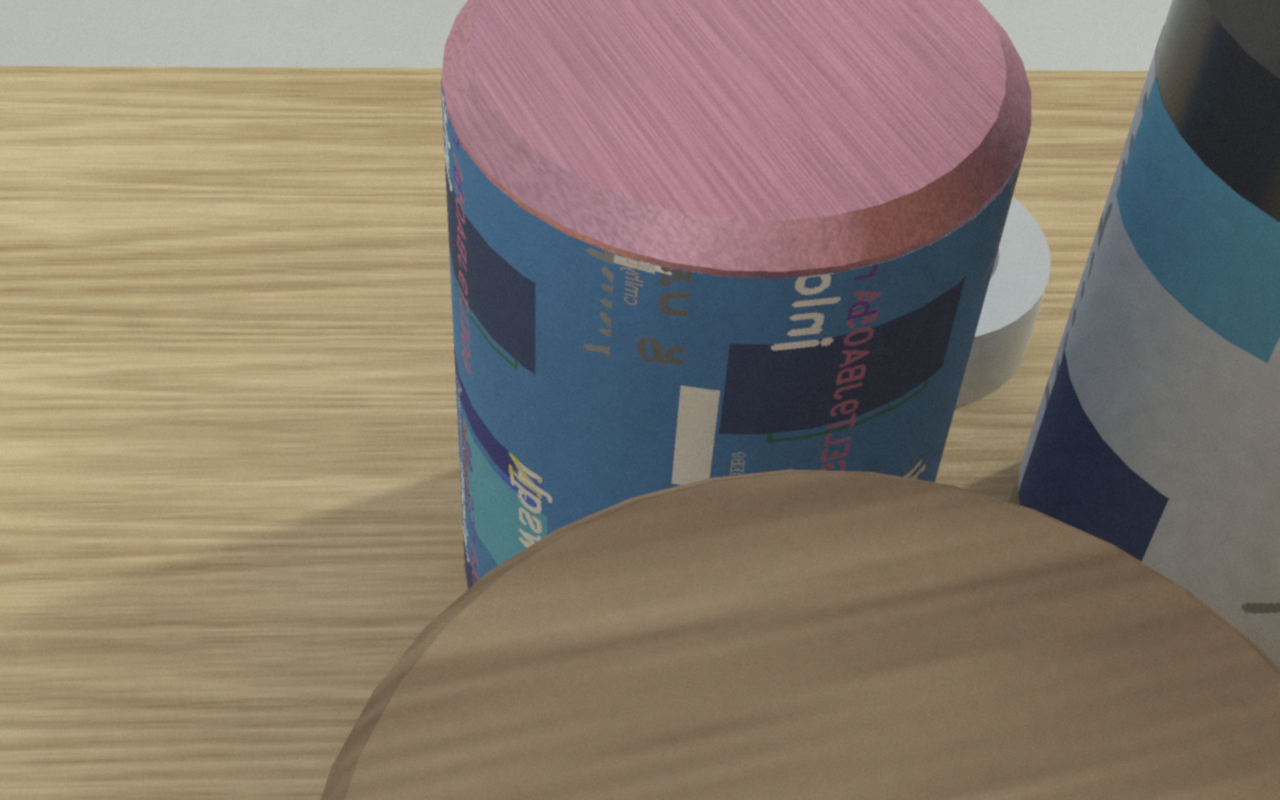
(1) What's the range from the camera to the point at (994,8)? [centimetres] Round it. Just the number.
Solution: 181
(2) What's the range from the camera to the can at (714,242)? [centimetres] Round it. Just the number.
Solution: 19
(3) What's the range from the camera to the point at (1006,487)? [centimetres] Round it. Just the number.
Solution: 31
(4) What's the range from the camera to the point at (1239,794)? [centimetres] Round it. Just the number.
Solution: 11
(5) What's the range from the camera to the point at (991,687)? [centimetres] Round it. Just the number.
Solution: 11
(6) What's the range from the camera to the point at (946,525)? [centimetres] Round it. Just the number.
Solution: 12
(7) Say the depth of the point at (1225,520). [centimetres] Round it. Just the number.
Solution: 24
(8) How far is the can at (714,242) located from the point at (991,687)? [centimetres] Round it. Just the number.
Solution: 9
